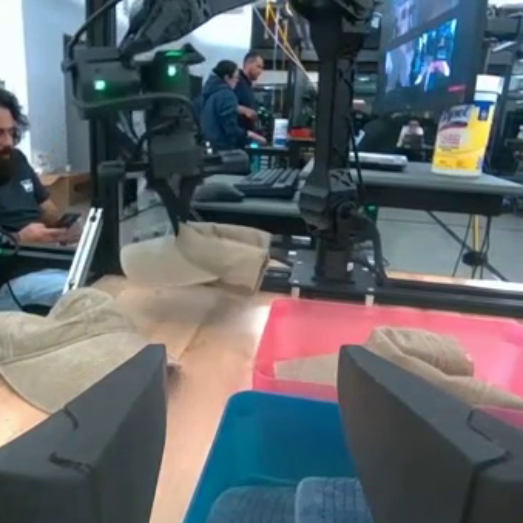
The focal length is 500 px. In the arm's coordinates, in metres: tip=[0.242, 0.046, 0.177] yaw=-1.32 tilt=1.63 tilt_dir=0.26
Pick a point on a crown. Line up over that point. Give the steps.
Crown: at (30, 332)
Where the gripper would land: below the picture
Error right in the picture: about -0.185 m
Error up in the picture: about 0.357 m
Picture right, in the arm's axes = (cos(yaw), sin(yaw)) = (cos(-1.32), sin(-1.32)) = (0.248, -0.969)
Picture up, in the arm's axes = (-sin(yaw), cos(yaw)) = (0.969, 0.248)
Move = error right * picture right + error up * picture up = -0.185 * (0.248, -0.969) + 0.357 * (0.969, 0.248) = (0.300, 0.268) m
Goal = tip + move = (0.242, 0.046) + (0.300, 0.268) = (0.542, 0.314) m
Distance to move = sqrt(0.300^2 + 0.268^2) = 0.402 m
Lined up before the move (within 0.02 m)? 0.402 >= 0.02, so no
